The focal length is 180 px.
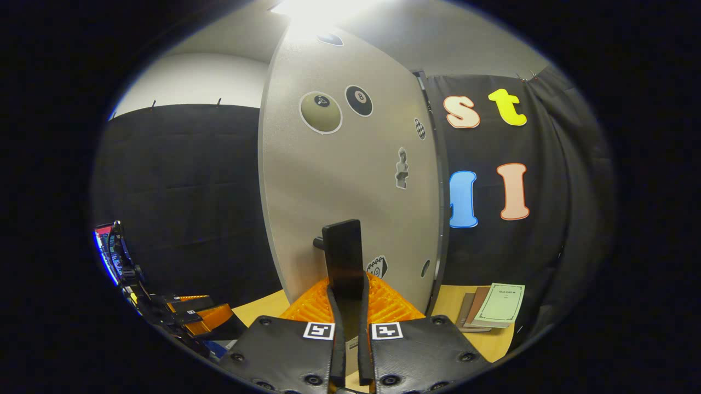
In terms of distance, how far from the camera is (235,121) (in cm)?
57.5

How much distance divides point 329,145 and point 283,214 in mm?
76

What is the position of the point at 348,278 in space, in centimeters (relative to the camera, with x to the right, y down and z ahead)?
(-0.2, 6.1, 11.1)

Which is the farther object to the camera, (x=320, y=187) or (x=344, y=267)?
(x=320, y=187)

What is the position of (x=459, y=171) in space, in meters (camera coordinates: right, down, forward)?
(0.536, -0.167, 0.728)

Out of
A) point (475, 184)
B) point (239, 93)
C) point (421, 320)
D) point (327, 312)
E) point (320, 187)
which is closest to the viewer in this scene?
point (421, 320)

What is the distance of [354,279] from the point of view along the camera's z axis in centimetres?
11.4

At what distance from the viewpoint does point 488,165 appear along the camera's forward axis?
650mm

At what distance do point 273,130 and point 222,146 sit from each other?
0.683 meters

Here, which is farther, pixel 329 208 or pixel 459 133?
pixel 459 133

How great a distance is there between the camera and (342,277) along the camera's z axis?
0.109 meters

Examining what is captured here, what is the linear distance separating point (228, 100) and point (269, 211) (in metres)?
2.203

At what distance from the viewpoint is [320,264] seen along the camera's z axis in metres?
0.131

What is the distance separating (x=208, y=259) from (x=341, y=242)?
0.735m

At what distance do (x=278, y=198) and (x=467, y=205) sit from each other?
0.863 meters

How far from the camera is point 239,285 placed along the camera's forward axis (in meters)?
0.576

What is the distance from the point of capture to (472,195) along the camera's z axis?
0.700 meters

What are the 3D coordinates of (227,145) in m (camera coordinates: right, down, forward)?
(-0.520, -0.265, 0.564)

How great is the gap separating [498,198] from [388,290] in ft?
2.856

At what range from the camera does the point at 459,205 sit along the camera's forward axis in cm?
73.2

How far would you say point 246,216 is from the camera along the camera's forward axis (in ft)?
2.102

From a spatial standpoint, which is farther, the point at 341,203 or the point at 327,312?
the point at 341,203

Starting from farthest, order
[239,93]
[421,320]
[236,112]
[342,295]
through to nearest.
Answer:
[239,93] → [236,112] → [342,295] → [421,320]
